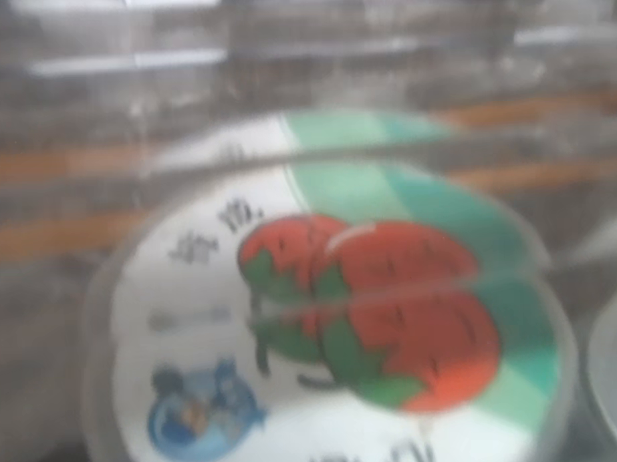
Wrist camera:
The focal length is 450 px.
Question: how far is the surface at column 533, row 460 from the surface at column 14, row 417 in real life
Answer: Looks like 18 centimeters.

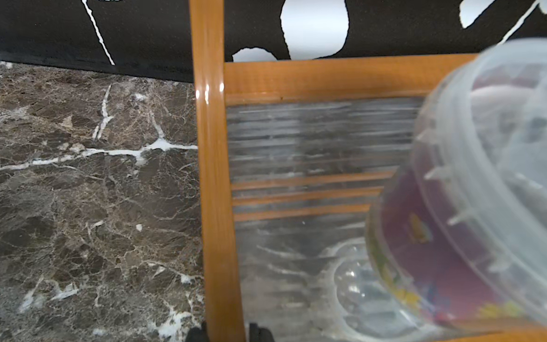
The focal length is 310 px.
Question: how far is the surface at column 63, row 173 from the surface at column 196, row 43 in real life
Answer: Looks like 26 centimeters.

